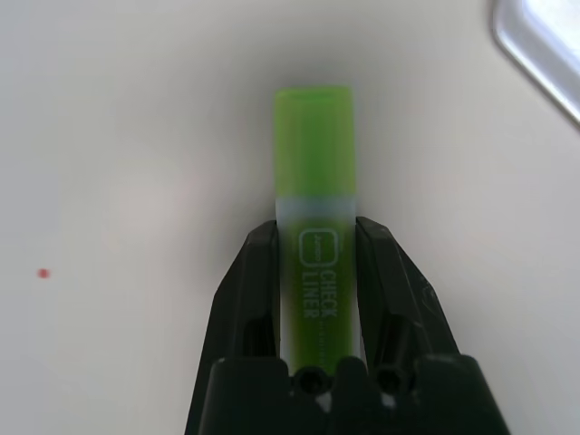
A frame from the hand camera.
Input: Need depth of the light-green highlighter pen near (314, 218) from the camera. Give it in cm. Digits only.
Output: 11.0
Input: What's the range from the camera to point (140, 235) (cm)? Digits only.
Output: 14.6
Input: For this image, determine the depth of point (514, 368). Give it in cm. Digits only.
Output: 12.9
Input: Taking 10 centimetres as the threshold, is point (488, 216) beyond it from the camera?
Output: Yes.
